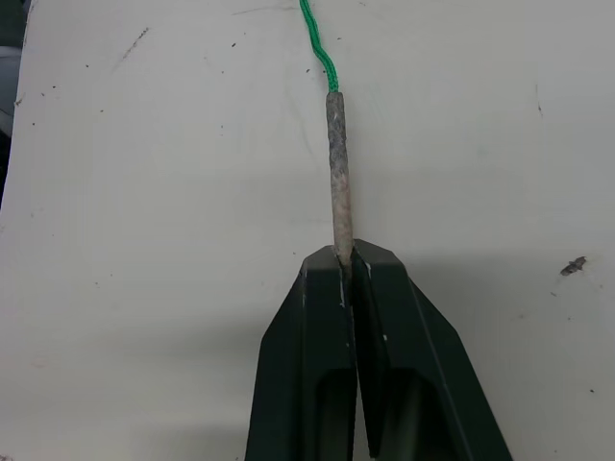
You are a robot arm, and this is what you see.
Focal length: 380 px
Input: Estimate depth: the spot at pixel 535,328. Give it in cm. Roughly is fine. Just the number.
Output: 9
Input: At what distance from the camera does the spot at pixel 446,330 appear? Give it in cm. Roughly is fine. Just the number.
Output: 7
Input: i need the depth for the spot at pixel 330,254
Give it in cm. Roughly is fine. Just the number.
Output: 9
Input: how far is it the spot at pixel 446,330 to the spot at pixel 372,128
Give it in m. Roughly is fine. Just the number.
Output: 0.06
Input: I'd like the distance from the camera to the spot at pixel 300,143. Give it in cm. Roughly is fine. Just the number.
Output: 11
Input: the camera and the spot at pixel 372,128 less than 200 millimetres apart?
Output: Yep.
